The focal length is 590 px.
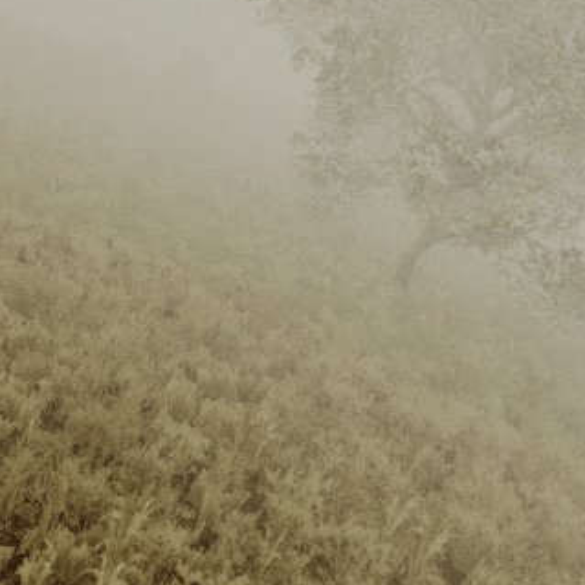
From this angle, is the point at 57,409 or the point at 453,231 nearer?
the point at 57,409

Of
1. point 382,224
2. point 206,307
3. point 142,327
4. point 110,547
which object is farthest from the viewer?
point 382,224

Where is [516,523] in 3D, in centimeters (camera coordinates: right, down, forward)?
(190, 196, 617)

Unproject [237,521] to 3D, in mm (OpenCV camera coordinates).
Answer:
(-492, 1782, 5151)

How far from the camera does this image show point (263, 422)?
6.02m

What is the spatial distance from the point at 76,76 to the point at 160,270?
21670 millimetres

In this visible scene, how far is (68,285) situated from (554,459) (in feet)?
20.0

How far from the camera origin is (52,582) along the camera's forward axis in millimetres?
4323

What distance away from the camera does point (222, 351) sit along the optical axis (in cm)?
785

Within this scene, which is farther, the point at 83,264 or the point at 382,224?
the point at 382,224

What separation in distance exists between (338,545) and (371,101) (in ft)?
25.1

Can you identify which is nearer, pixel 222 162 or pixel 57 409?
pixel 57 409

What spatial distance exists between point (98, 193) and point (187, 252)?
2.87m

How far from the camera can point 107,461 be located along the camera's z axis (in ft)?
18.2

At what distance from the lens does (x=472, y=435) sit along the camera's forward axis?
351 inches

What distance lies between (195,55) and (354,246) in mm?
25845

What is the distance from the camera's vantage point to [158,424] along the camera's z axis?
5.91 metres

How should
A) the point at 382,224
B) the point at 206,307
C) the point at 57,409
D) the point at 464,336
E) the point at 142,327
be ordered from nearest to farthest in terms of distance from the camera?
the point at 57,409, the point at 142,327, the point at 206,307, the point at 464,336, the point at 382,224

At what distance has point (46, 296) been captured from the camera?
667 centimetres

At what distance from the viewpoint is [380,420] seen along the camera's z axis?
7.96 m

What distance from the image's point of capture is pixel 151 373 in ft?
20.9

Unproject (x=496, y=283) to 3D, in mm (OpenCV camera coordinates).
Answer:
(5047, -415, 16356)
